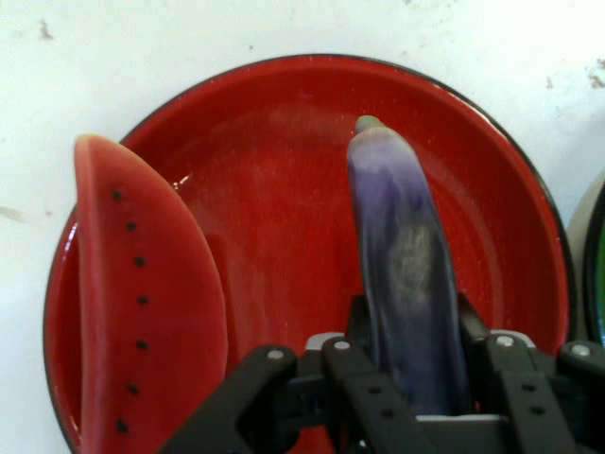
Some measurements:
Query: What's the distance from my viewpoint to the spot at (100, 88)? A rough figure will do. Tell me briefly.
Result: The camera depth at the spot at (100, 88) is 365mm.
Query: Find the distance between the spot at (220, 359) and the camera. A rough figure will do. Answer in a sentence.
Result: In camera coordinates, the spot at (220, 359) has a depth of 272mm.
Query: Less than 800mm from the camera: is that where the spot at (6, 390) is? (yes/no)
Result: yes
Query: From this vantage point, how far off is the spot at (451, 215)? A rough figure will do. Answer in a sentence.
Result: The estimated depth of the spot at (451, 215) from the camera is 282mm.
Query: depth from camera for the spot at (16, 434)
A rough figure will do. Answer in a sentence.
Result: Looking through the camera, the spot at (16, 434) is about 307mm away.
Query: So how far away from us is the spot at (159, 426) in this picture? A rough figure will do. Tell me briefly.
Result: The camera depth at the spot at (159, 426) is 229mm.
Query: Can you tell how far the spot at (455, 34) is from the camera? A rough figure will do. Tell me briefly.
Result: The camera depth at the spot at (455, 34) is 320mm.
